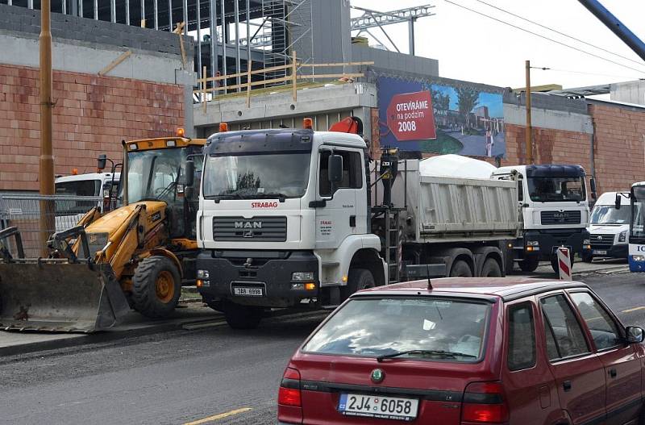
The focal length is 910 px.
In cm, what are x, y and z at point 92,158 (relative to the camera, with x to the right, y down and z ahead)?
(-637, -150, 2514)

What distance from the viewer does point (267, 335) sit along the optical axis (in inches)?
558

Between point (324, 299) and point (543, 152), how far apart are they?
31232 millimetres

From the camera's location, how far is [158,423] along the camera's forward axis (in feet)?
26.5

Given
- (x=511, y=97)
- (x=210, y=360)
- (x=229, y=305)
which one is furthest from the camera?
(x=511, y=97)

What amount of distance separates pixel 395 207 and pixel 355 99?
1651 centimetres

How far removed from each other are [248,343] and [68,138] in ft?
43.1

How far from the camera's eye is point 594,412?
19.2ft

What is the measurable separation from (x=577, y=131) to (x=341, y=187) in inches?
1343

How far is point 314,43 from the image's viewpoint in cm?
4609

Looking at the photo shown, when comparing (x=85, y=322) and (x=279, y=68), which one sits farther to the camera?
(x=279, y=68)

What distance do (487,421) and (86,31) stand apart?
22.3 m

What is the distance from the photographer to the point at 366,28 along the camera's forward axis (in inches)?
2277

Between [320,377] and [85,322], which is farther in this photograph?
[85,322]

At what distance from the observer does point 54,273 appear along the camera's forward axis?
13914 mm

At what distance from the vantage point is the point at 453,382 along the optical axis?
4988mm

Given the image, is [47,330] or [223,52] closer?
[47,330]

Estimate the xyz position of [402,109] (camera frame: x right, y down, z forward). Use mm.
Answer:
(2954, -3800, 33438)

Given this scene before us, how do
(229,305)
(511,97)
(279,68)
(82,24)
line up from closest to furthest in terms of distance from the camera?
1. (229,305)
2. (82,24)
3. (279,68)
4. (511,97)

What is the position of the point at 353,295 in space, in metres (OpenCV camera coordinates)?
(0.21, 0.55, 6.04)

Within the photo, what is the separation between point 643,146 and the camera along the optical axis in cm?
4975

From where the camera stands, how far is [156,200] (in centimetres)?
1592

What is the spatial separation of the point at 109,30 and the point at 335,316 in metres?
21.4
